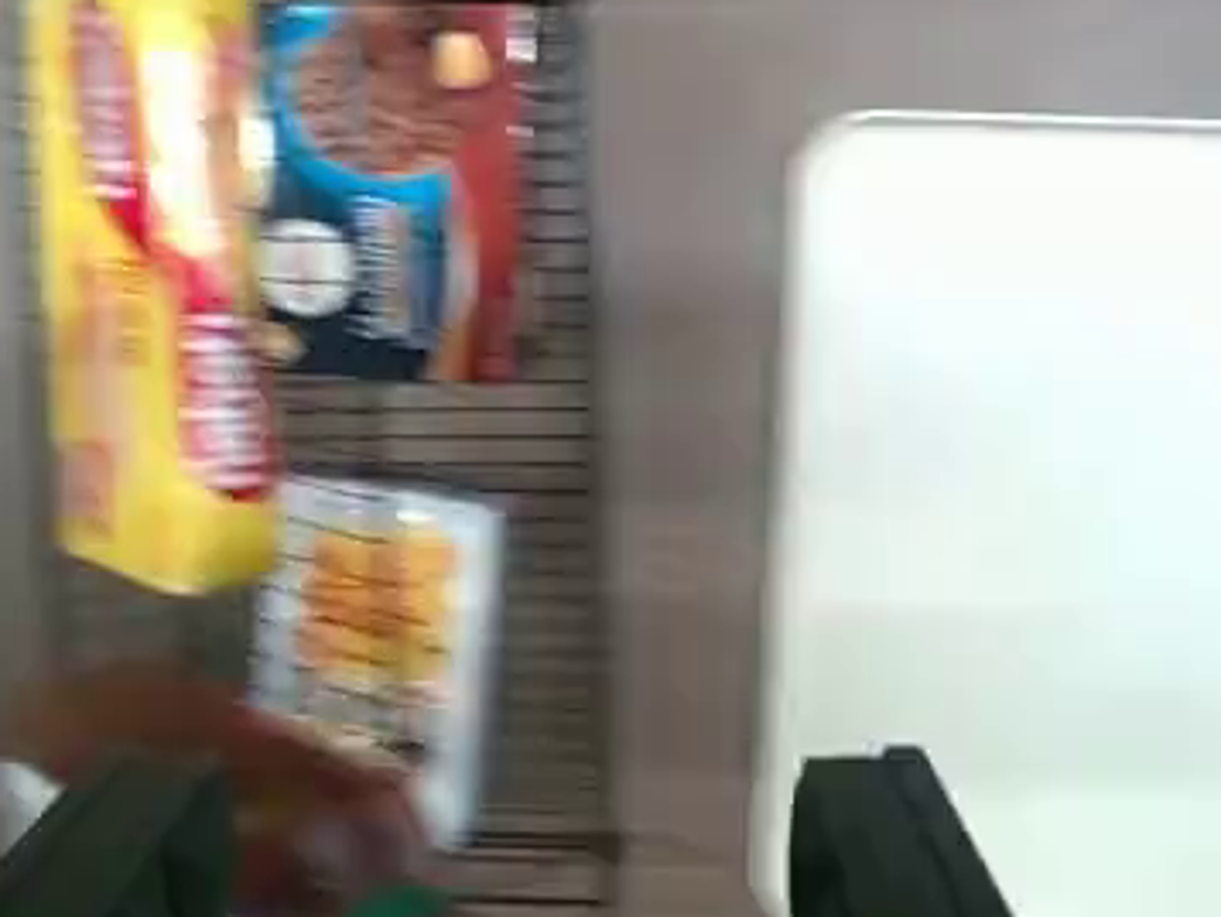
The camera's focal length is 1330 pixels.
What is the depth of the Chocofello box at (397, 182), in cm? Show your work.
Physical span ~ 15.2 cm
Opposite edges: (395, 378), (400, 5)
Span in pixels = sqrt((400 - 395)**2 + (378 - 5)**2) = 373 px
Distance = focal length * physical span / span in pixels = 1330 * 15.2 / 373 = 54.2 cm
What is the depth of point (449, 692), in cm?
57.6
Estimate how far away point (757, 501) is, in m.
0.599
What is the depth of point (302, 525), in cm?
58.4
